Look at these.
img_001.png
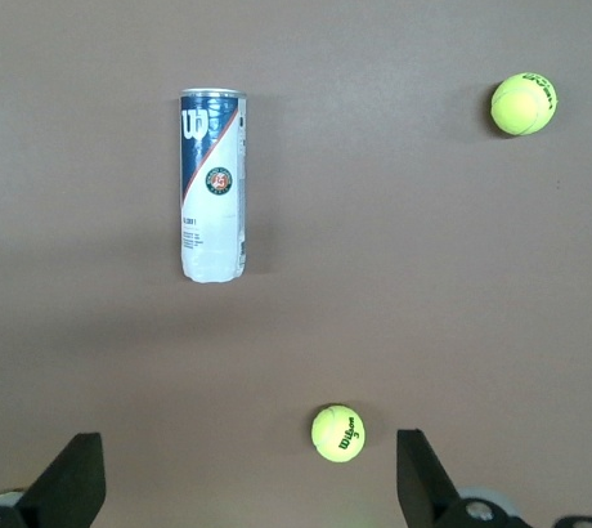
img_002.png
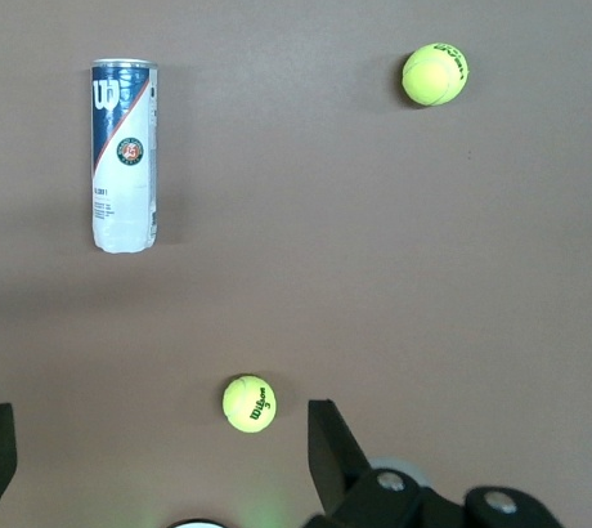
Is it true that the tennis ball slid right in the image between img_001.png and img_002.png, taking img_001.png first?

no

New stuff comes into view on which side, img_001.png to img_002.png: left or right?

right

